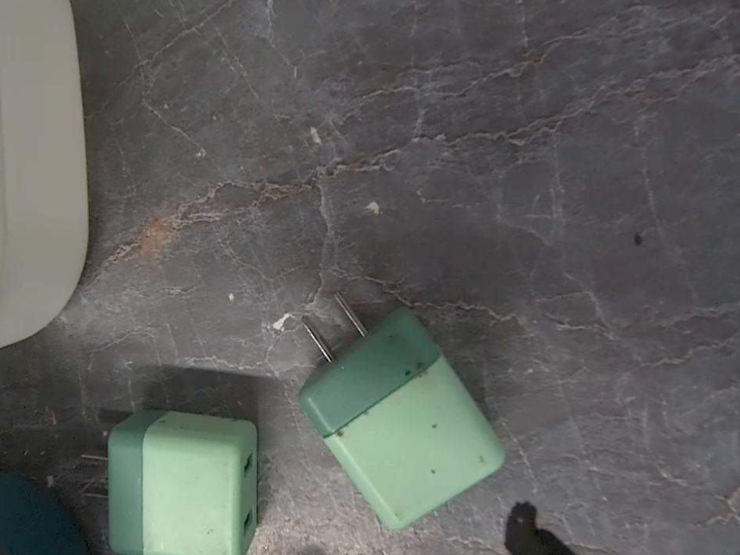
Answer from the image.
How far apart, point to point, are the surface at (178, 148) and the surface at (398, 128)? Give it in inches. 3.0 in
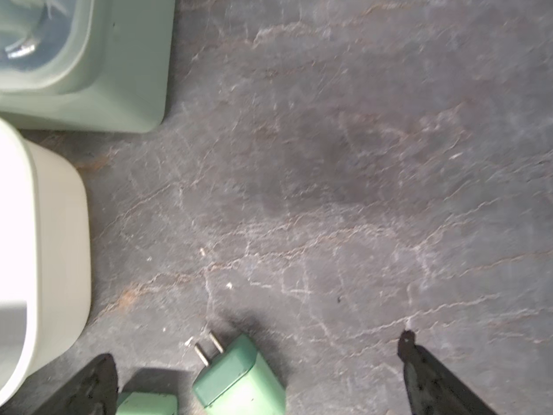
How far apart, point to point, are the surface at (225, 201) and the surface at (235, 316)? Give it in inches. 3.0 in
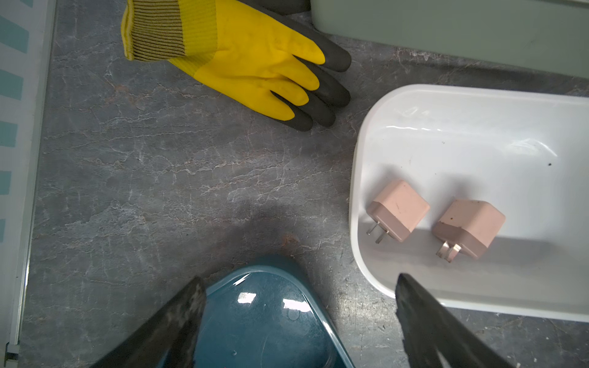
How far apart, point to point, are the surface at (70, 322) and the surface at (423, 267)? Give it in inches. 15.8 in
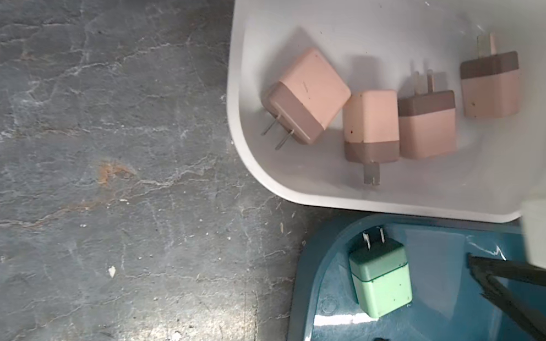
How far apart, point to point, are the surface at (268, 282) and the surface at (425, 3)? Give it in inches. 9.2 in
